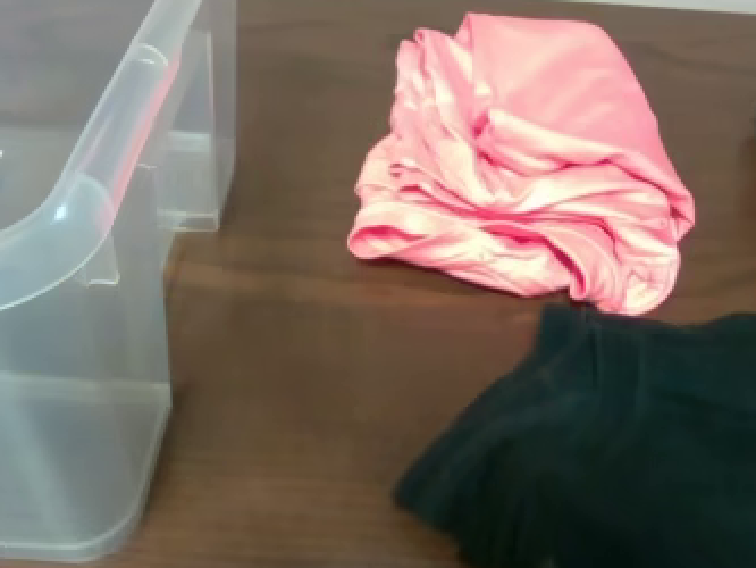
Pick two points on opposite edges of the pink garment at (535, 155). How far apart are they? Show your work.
Actual span ≈ 14.5 cm
Edges: (390, 122), (687, 190)
Span in the image = √((687 − 390)² + (190 − 122)²) = 305 px
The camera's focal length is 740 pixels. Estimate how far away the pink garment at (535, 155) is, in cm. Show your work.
Depth = focal length × actual span / span in the image = 740 × 14.5 / 305 = 35.2 cm
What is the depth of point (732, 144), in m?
0.416
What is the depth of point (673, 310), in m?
0.322
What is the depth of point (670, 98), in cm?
44.8
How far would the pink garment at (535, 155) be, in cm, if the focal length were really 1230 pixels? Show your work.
Depth = focal length × actual span / span in the image = 1230 × 14.5 / 305 = 58.5 cm
